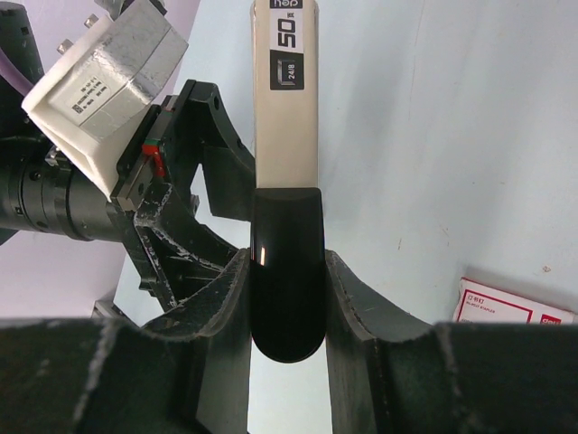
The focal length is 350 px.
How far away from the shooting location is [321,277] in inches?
4.94

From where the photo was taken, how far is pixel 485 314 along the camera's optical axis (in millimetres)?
238

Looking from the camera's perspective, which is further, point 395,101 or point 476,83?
point 395,101

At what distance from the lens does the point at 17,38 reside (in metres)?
0.176

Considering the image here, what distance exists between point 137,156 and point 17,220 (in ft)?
0.297

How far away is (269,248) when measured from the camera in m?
0.124

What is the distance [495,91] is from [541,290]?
15.2 cm

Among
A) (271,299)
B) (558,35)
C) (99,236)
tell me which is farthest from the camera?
(558,35)

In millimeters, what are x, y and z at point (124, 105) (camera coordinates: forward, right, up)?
(130, -63, 42)

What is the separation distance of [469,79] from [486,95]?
0.073 feet

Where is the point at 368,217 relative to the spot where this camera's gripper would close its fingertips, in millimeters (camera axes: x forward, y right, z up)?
(173, 70, 19)

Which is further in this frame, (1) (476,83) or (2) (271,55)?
(1) (476,83)

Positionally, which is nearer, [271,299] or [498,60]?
[271,299]

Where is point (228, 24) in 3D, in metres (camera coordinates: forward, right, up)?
(0.547, -0.102, 0.304)

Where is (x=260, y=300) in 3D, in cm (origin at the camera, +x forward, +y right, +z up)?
(12.5, -1.2, -2.8)

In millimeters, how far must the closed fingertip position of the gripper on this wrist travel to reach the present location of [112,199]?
87

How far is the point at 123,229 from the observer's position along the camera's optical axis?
0.588 feet

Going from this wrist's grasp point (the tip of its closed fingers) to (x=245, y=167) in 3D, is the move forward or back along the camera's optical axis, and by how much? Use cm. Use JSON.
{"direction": "forward", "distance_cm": 6.5}

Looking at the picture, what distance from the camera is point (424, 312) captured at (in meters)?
0.274

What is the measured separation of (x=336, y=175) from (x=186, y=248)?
0.663 feet

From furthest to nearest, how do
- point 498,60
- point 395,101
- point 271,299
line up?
1. point 395,101
2. point 498,60
3. point 271,299

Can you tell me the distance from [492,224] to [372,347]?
23.4 cm

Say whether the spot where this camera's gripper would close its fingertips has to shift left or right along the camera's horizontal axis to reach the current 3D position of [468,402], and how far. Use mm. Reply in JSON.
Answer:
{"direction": "right", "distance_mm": 19}

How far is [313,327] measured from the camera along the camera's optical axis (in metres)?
0.124

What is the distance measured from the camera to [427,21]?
32.2cm

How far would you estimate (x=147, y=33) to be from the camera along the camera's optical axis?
0.128 m

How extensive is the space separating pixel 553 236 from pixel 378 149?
15.5 centimetres
